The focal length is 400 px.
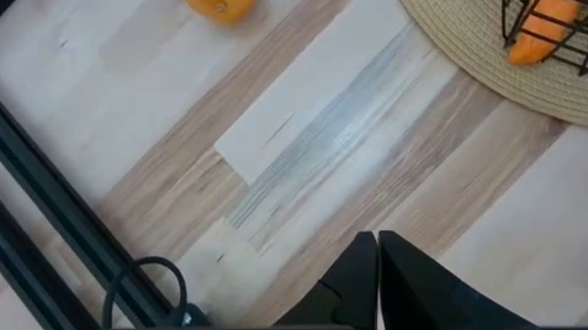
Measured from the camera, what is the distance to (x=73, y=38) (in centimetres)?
35.9

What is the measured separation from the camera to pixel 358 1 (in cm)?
29.7

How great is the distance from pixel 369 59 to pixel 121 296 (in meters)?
0.252

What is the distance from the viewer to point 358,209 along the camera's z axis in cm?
27.9

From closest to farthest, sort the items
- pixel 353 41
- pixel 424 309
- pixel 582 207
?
pixel 424 309 → pixel 582 207 → pixel 353 41

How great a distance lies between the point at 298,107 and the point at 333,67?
0.129 ft

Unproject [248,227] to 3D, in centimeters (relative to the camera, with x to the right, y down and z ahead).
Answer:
(-3.3, 4.6, 29.9)

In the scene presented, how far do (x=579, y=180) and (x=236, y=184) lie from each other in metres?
0.239

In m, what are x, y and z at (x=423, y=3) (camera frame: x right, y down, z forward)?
(0.093, -0.117, 0.283)

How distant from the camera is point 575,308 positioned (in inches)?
9.19

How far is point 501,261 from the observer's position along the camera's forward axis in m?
0.249

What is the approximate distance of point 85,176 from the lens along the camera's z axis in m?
0.340

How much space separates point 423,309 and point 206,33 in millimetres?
307

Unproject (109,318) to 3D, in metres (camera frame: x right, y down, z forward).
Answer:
(-0.133, 0.111, 0.298)

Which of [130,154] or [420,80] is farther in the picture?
[130,154]

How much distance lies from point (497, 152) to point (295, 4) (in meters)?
0.185

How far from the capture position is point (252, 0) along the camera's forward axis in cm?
29.6

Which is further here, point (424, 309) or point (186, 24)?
point (186, 24)

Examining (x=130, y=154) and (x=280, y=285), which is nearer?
(x=280, y=285)

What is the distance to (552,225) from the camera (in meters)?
0.243

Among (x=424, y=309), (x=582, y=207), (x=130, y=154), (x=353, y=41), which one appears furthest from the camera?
(x=130, y=154)

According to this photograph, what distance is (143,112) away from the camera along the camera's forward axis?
1.093 ft

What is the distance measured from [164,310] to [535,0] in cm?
32.3
